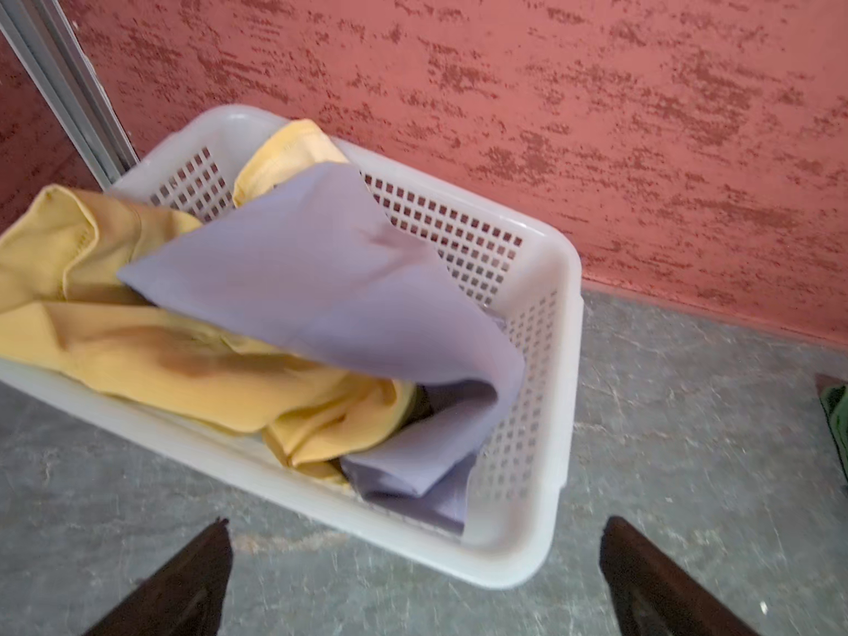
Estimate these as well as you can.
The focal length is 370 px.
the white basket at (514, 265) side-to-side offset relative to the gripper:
9.2 centimetres right
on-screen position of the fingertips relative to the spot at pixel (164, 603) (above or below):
above
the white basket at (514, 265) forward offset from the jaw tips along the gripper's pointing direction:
27.4 centimetres
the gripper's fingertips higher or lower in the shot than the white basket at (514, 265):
lower
